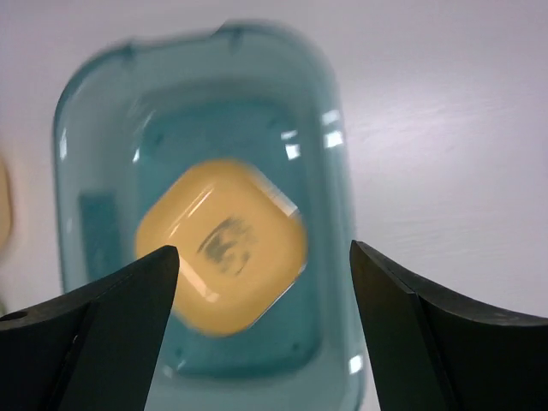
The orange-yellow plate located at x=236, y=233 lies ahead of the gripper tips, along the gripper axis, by 10.0 cm.
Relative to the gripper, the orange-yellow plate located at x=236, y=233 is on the left.
